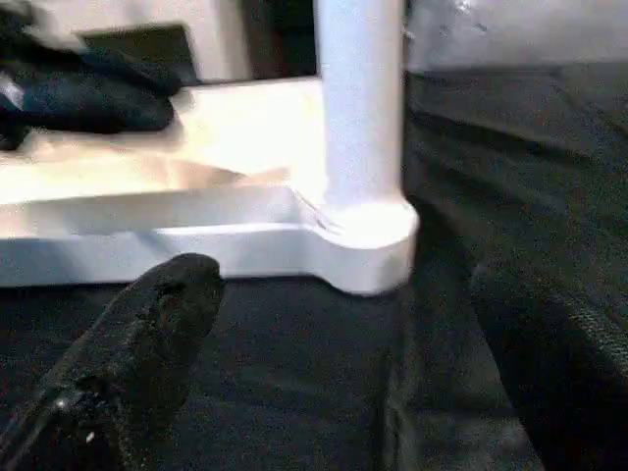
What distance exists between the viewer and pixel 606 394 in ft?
0.193

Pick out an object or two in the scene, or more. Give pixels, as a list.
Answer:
- socket [368,236]
